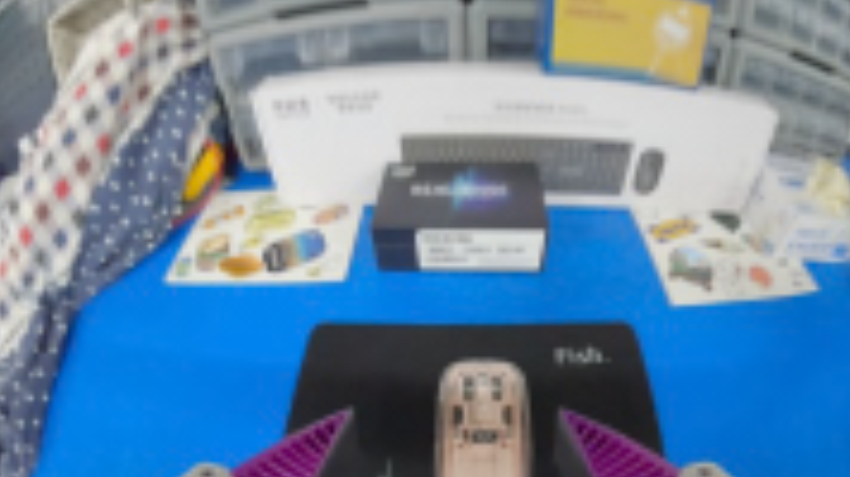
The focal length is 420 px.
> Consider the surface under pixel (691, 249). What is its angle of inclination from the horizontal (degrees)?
1
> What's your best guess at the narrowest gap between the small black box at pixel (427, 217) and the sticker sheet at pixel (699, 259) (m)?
0.114
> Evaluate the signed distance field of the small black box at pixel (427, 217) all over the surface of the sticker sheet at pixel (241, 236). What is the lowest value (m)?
0.036
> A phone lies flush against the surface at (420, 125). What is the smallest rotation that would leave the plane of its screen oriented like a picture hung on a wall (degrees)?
2
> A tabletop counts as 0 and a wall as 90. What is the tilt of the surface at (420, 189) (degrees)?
4
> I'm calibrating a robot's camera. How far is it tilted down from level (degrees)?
42
